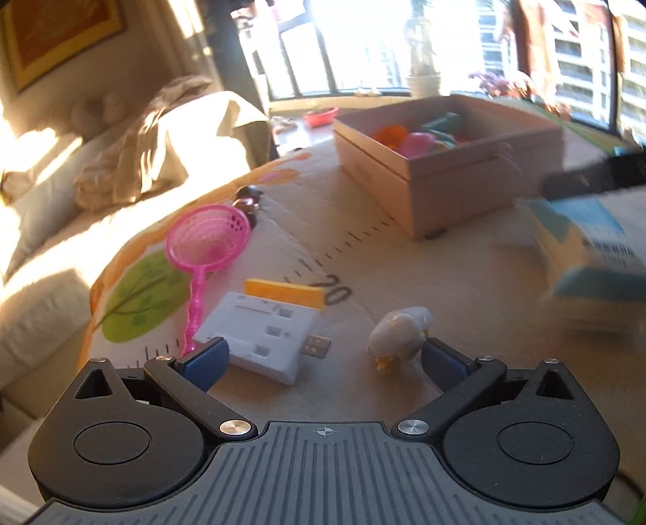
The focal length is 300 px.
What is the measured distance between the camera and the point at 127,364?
0.20 m

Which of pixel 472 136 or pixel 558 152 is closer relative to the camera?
pixel 558 152

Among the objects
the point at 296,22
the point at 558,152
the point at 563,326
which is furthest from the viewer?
the point at 296,22

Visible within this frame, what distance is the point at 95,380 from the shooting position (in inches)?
2.83

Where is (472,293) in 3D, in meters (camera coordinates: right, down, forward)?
(0.098, 0.018, 0.184)

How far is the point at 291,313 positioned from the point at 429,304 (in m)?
0.09

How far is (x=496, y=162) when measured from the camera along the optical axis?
0.690ft

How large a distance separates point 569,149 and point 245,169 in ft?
2.92

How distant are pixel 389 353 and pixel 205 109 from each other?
0.90 metres

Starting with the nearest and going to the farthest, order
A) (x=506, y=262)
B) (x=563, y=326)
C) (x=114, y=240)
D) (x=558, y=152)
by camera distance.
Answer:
(x=563, y=326)
(x=506, y=262)
(x=558, y=152)
(x=114, y=240)

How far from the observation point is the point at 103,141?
1.03 m

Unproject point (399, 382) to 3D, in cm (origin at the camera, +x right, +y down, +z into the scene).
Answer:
(4.1, 6.2, 15.2)

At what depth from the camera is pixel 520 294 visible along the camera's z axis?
0.561ft

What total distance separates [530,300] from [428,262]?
81mm

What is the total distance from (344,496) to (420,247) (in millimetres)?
210

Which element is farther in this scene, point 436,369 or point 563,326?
point 563,326

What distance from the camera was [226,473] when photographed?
0.148ft

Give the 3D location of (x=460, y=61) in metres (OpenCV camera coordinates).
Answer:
(1.018, -1.534, 1.698)

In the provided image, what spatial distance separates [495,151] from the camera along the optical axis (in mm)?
204

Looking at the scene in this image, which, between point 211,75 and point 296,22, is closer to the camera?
point 211,75

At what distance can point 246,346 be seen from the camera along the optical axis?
17.3 centimetres

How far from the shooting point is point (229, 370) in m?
0.18

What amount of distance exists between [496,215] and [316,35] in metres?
3.37
